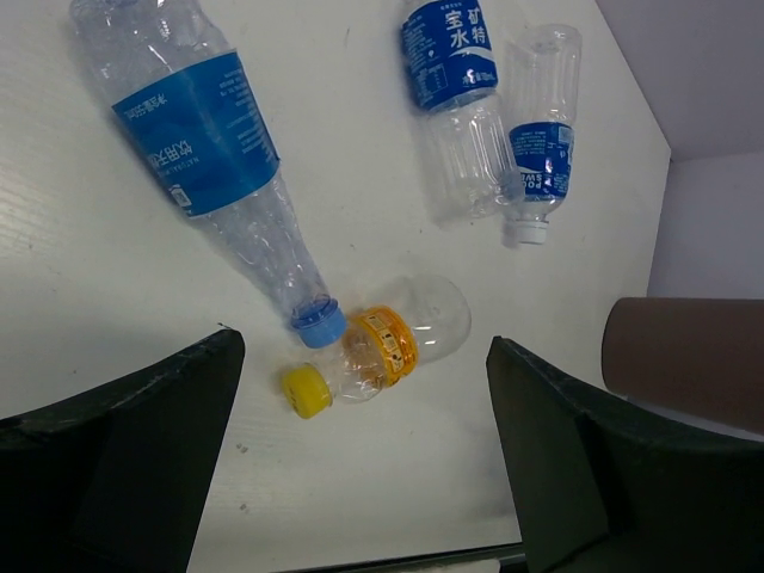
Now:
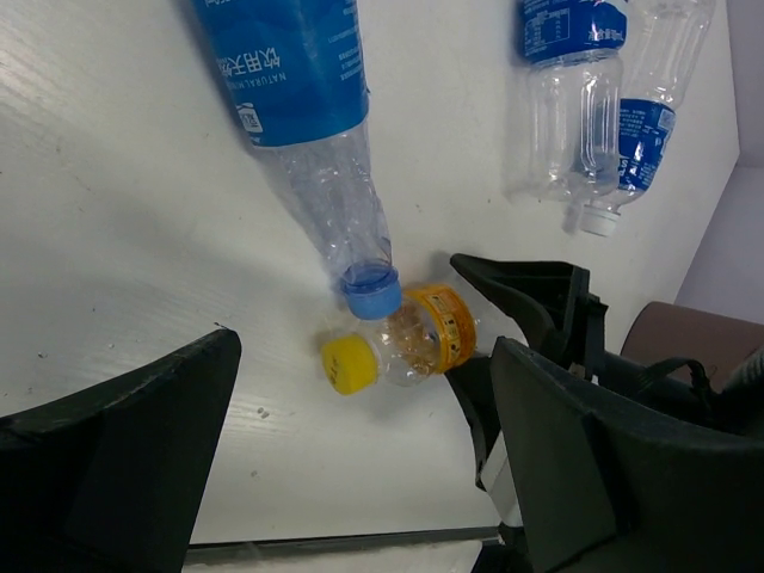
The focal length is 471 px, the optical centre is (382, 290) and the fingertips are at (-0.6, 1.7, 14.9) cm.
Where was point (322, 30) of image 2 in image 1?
[219, 120]
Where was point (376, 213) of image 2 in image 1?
[302, 253]
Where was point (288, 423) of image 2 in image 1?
[267, 455]
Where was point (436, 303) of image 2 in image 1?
[372, 322]
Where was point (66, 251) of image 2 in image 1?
[46, 325]
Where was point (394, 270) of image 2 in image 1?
[333, 300]
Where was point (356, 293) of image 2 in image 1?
[303, 325]
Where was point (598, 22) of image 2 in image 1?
[471, 68]
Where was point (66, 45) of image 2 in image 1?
[28, 168]
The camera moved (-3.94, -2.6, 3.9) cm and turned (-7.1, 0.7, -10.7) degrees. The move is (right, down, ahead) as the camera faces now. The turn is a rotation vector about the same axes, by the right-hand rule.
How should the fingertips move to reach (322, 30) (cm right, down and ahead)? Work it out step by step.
Same point in image 1: (219, 120)
Lens distortion: small
Without the rotation = (219, 120) rotated by (7.1, -0.7, 10.7) degrees = (245, 20)
Disparity in x = 245 - 322 = -77 px
Pixels from centre = 245 - 382 = -137 px
Depth = (focal length * move right - pixels from centre * move ahead) / disparity = (471 * (-3.94) - (-137) * 3.9) / (-77) = (-1855.74 - (-534.3)) / (-77) = -1321.44 / (-77) = 17.2 cm
Right of the camera = (x - centre x) * depth / focal length = (322 - 382) * 17.2 / 471 = -2.2 cm
Down from the camera = (y - centre y) * depth / focal length = (30 - 290) * 17.2 / 471 = -9.5 cm
Offset = (right, down, depth) - fingertips = (-2.2, -9.5, 17.2) - (-0.6, 1.7, 14.9) = (-1.6, -11.2, 2.3) cm
Between the fingers? no
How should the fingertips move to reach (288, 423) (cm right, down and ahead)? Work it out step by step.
Same point in image 1: (267, 455)
Lens distortion: small
Without the rotation = (267, 455) rotated by (7.1, -0.7, 10.7) degrees = (242, 369)
Disparity in y = 369 - 423 = -54 px
Pixels from centre = 369 - 290 = 79 px
Depth = (focal length * move down - pixels from centre * move ahead) / disparity = (471 * (-2.6) - 79 * 3.9) / (-54) = (-1224.6 - 308.1) / (-54) = -1532.7 / (-54) = 28.4 cm
Right of the camera = (x - centre x) * depth / focal length = (288 - 382) * 28.4 / 471 = -5.7 cm
Down from the camera = (y - centre y) * depth / focal length = (423 - 290) * 28.4 / 471 = 8.0 cm
Offset = (right, down, depth) - fingertips = (-5.7, 8.0, 28.4) - (-0.6, 1.7, 14.9) = (-5.1, 6.3, 13.5) cm
Between the fingers? no
